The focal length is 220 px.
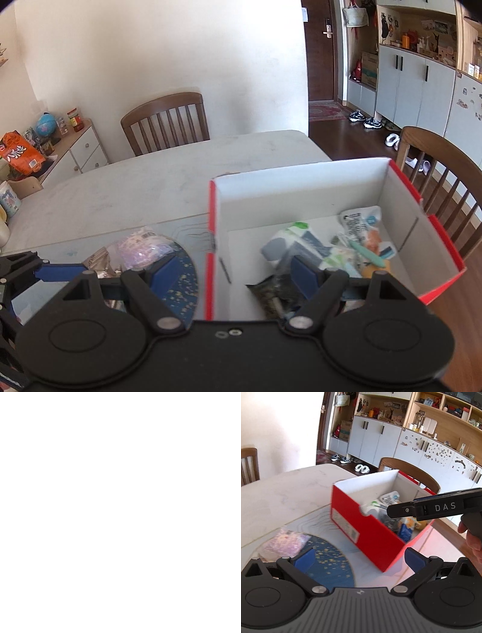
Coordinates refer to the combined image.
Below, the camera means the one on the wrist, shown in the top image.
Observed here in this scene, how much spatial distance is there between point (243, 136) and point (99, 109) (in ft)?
3.25

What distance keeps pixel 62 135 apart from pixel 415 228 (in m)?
1.61

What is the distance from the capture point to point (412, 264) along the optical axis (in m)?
0.24

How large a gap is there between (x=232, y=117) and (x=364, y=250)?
3.710 feet

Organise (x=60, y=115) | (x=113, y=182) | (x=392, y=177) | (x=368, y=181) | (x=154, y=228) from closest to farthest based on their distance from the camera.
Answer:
(x=392, y=177) < (x=368, y=181) < (x=154, y=228) < (x=113, y=182) < (x=60, y=115)

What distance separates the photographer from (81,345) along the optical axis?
0.118 feet

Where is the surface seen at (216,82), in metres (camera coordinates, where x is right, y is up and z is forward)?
(-0.107, 0.655, 1.071)

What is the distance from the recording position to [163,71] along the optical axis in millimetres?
982

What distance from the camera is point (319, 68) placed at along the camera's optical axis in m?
2.40

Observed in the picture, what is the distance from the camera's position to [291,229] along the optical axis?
0.946 feet

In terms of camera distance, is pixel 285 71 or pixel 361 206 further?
pixel 285 71

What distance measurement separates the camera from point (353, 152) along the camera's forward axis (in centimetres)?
181.4

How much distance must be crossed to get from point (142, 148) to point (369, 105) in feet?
7.99

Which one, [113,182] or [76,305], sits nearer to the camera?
[76,305]

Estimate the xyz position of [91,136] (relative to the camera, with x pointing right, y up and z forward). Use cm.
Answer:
(-84.3, 40.8, 106.8)

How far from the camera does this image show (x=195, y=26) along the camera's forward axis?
2.746ft

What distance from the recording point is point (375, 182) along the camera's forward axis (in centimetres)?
31.1
